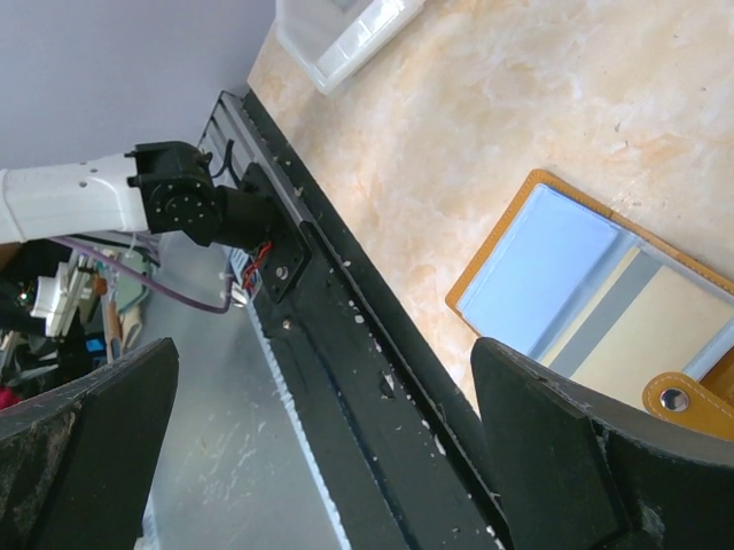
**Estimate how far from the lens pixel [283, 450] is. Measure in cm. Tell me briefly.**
The distance from the camera to pixel [283, 450] is 45.4 cm.

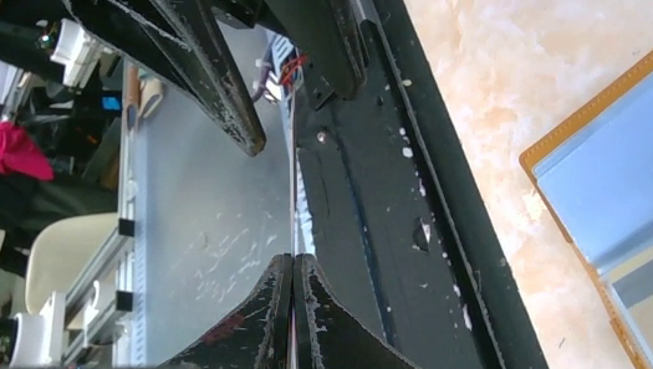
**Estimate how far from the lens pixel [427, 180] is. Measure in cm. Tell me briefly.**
The distance from the camera to pixel [427, 180] is 36.8 cm.

